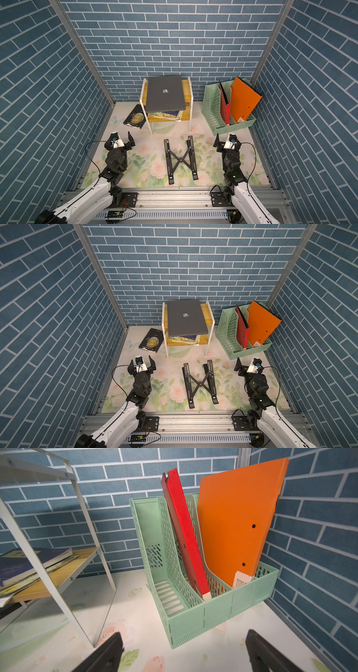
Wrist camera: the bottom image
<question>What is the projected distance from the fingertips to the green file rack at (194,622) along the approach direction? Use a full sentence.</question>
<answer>Along where the gripper points, the separation between its tips and the green file rack at (194,622) is 5.0 inches.</answer>
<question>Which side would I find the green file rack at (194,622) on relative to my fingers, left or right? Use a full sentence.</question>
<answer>The green file rack at (194,622) lies to the gripper's right.</answer>
